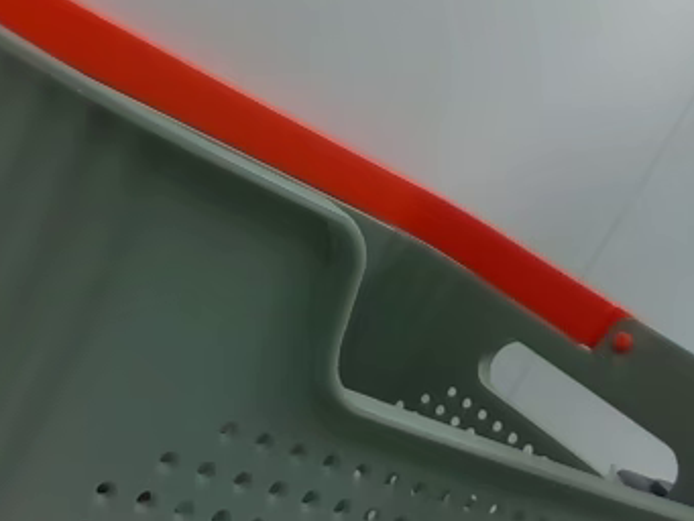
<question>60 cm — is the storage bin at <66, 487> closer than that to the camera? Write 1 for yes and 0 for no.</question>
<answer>1</answer>
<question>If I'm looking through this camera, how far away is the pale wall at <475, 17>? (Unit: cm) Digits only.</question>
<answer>59.6</answer>
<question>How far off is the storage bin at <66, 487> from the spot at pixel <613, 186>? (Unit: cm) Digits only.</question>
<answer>51.4</answer>
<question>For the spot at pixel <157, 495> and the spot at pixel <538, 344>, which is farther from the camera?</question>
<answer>spot at pixel <538, 344></answer>
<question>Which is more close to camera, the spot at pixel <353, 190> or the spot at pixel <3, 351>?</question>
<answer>spot at pixel <3, 351></answer>
